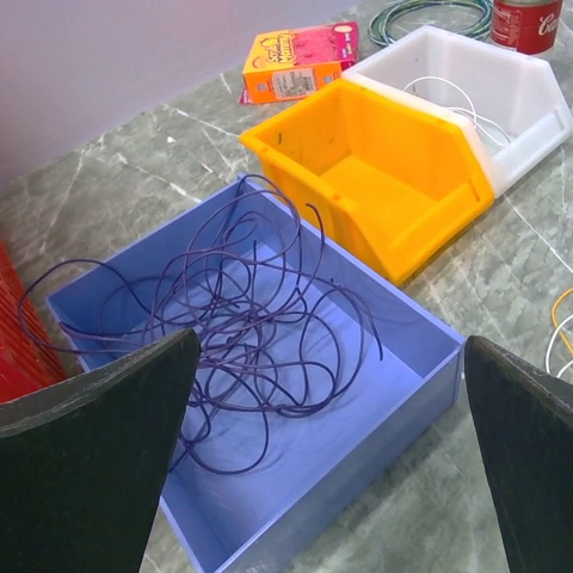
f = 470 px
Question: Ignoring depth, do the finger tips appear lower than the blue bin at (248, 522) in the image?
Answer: no

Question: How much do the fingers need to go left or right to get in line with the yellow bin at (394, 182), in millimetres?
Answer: right 48 mm

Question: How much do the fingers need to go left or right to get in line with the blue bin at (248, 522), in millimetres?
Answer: left 52 mm

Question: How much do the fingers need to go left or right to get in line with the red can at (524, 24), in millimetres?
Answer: right 173 mm

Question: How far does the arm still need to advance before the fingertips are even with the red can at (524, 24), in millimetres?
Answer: 405 mm

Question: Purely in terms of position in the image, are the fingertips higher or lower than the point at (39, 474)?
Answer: higher

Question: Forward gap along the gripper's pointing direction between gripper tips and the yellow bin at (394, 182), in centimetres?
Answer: 28.4 cm

